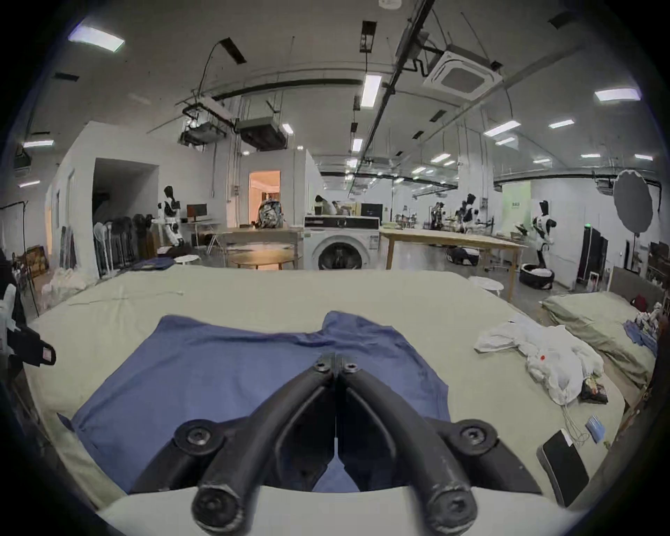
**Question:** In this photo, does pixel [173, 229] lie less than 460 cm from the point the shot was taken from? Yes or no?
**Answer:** yes

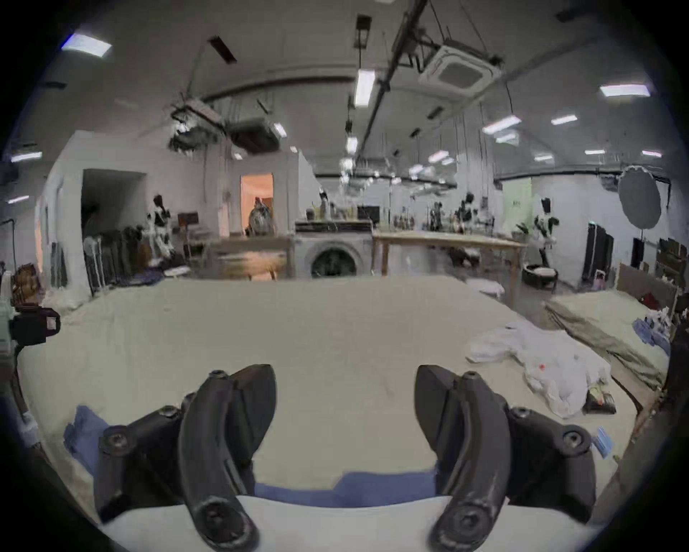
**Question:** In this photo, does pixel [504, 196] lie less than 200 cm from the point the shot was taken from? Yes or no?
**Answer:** no

